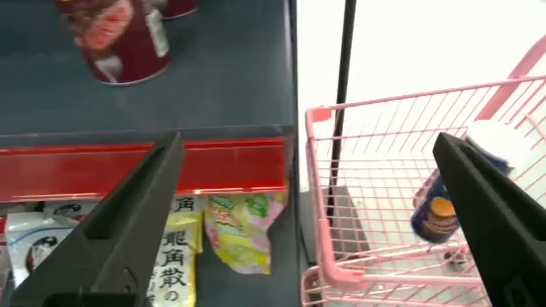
Need to know if pixel x=44, y=210 is further from the camera than pixel x=54, y=301. Return a boolean.
Answer: True
Need to know if pixel x=87, y=292 is further from the camera than pixel x=118, y=203. Return a boolean.
Answer: False
what is distance between pixel x=165, y=78 and pixel x=44, y=210
Answer: 508mm
I'm wondering how far pixel x=42, y=119 is from pixel x=156, y=61.
Answer: 89mm
At what distance from the camera does pixel x=165, y=78 appear?
Answer: 258mm
Looking at this photo, what's the depth of pixel x=42, y=119?
Answer: 232mm
